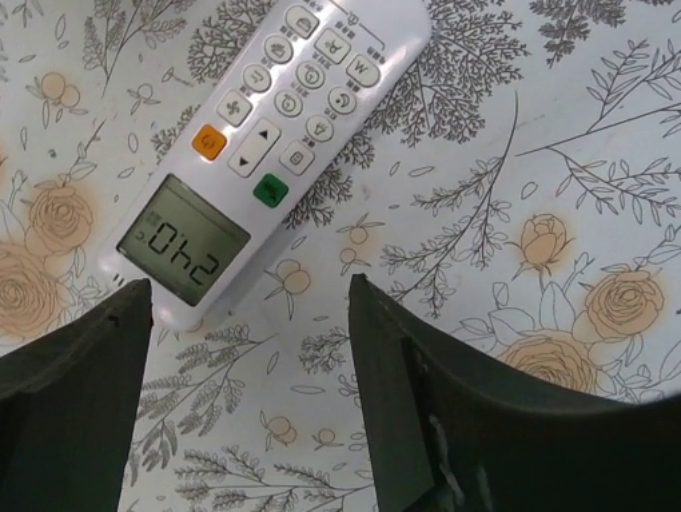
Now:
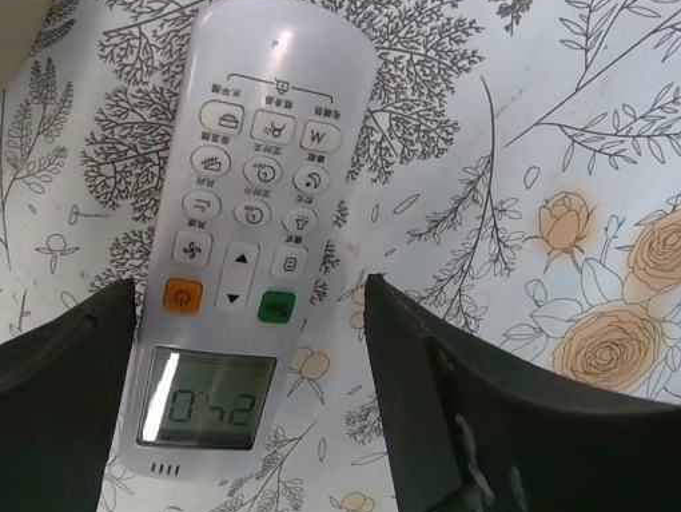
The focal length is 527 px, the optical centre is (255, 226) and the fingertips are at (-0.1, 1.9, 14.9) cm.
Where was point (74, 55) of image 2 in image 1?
out of view
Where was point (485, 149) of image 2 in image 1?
[499, 151]
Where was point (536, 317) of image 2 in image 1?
[492, 317]
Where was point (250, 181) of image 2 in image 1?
[298, 77]
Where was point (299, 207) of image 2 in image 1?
[324, 118]
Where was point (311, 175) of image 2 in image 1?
[343, 95]
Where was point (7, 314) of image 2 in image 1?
[82, 133]
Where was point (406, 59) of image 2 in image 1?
[463, 54]
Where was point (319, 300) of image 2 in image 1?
[323, 224]
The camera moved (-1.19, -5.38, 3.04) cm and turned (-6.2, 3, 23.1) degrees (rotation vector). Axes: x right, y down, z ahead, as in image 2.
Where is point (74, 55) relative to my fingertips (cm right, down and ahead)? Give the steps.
In image 1: out of view, so can't triangulate
Estimated depth: about 14.0 cm
Right of the camera = (x - centre x) * depth / focal length = (74 - 255) * 14.0 / 527 = -4.8 cm
Down from the camera = (y - centre y) * depth / focal length = (55 - 226) * 14.0 / 527 = -4.5 cm
Offset = (right, down, depth) - fingertips = (-4.8, -4.5, 14.0) - (-0.1, 1.9, 14.9) = (-4.7, -6.4, -0.9) cm
Between the fingers? no
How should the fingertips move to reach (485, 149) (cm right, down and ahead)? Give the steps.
In image 1: (499, 151)
Lens distortion: small
Corrected for the turn = (499, 151) rotated by (6.2, -3, -23.1) degrees = (413, 9)
Parallax in y = 9 - 149 = -140 px
Pixels from centre = 9 - 226 = -217 px
Depth = (focal length * move down - pixels from centre * move ahead) / parallax = (527 * (-5.38) - (-217) * 3.04) / (-140) = (-2835.26 - (-659.68)) / (-140) = -2175.58 / (-140) = 15.5 cm
Right of the camera = (x - centre x) * depth / focal length = (485 - 255) * 15.5 / 527 = 6.8 cm
Down from the camera = (y - centre y) * depth / focal length = (149 - 226) * 15.5 / 527 = -2.3 cm
Offset = (right, down, depth) - fingertips = (6.8, -2.3, 15.5) - (-0.1, 1.9, 14.9) = (6.9, -4.2, 0.6) cm
Between the fingers? no
